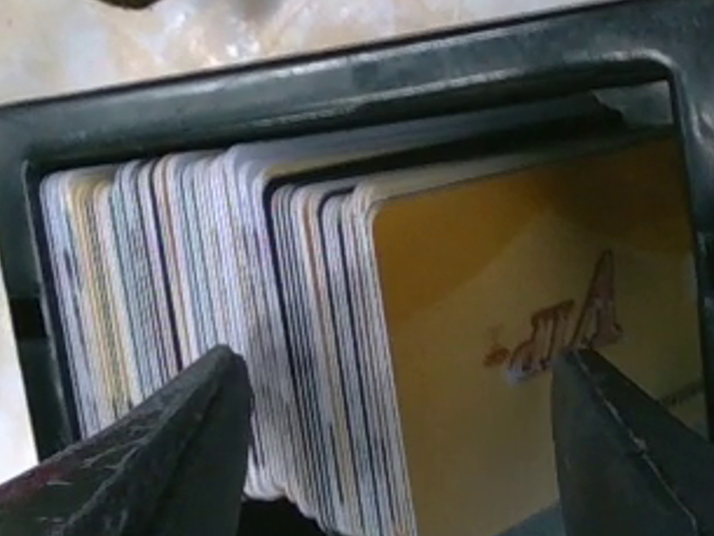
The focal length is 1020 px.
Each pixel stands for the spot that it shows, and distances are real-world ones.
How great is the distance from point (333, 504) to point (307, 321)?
0.03 meters

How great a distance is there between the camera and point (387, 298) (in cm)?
14.0

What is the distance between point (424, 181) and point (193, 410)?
0.161 ft

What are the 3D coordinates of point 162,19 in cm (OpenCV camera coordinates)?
(-4.5, -5.8, 23.9)

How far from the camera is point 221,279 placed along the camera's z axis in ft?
0.51

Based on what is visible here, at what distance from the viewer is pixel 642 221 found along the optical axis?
0.17 metres

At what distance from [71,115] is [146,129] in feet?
0.04

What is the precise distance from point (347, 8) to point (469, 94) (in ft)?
0.31

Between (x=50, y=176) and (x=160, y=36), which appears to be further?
(x=160, y=36)

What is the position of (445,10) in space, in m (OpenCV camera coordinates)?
(0.019, -0.055, 0.211)

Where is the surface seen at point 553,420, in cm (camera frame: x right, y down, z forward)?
(3.0, 2.3, 15.4)

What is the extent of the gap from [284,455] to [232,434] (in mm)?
22

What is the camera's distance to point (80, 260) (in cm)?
16.5

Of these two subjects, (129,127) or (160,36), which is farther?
(160,36)

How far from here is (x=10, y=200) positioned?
0.17m

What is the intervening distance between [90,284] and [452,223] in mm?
60

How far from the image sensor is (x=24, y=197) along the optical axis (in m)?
0.17

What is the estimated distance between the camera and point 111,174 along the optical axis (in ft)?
0.53

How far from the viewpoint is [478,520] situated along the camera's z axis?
0.499ft

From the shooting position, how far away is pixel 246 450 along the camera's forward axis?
148mm
